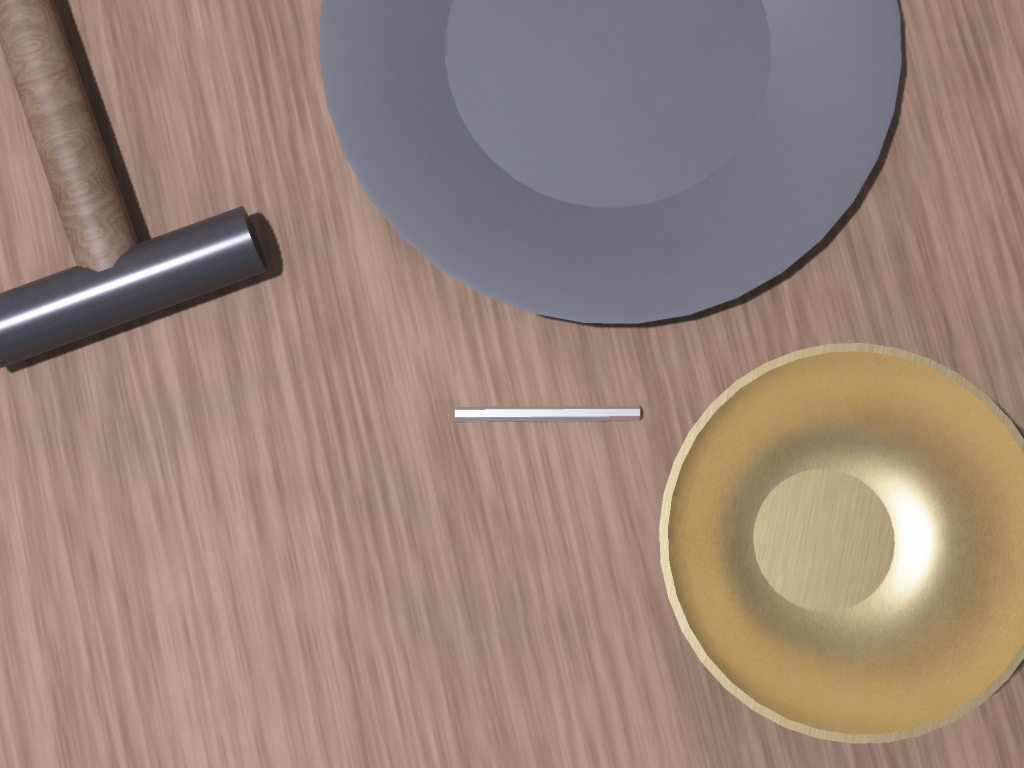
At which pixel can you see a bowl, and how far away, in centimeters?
(850, 543), 50.4 centimeters

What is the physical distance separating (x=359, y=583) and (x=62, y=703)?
0.396 ft

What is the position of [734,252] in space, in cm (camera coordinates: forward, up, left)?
(50.7, 5.1, -8.6)

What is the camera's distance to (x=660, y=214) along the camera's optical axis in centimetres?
51.7

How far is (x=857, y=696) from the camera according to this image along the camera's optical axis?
476 millimetres

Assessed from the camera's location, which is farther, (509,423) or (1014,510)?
(509,423)

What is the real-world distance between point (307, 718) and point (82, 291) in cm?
18.1

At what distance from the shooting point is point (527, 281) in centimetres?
50.4

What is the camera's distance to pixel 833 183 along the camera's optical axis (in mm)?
509

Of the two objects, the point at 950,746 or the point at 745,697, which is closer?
the point at 745,697

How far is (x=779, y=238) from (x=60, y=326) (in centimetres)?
27.5

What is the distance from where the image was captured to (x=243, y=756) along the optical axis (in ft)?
1.629

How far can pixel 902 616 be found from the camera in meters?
0.497

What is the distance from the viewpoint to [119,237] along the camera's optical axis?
0.497 meters

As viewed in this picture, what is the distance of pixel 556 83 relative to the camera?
1.722 ft

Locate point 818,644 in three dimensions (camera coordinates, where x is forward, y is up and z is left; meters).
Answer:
(0.496, -0.098, -0.116)
